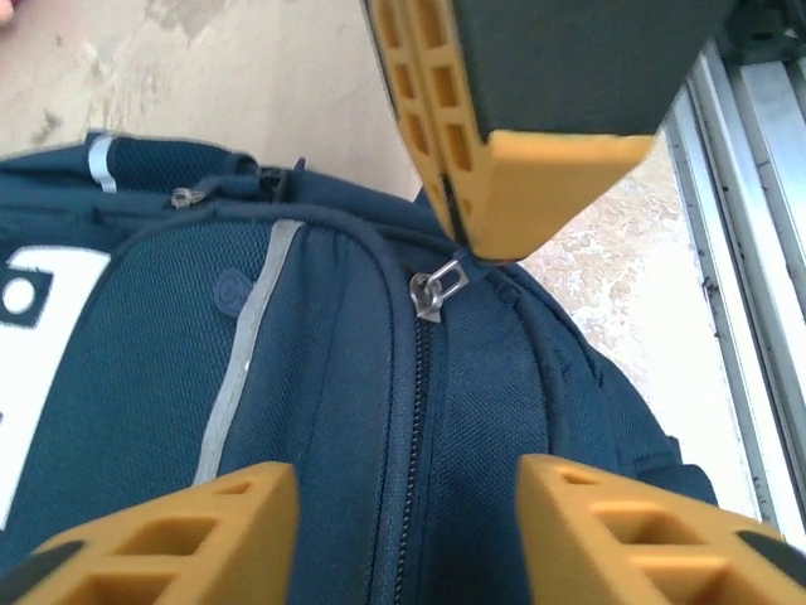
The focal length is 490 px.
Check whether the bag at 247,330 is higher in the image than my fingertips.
Yes
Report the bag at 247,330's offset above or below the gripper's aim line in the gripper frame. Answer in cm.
0.3 cm up
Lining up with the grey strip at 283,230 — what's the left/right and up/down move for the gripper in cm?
3.5 cm left, 2.7 cm up
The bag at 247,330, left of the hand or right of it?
Left
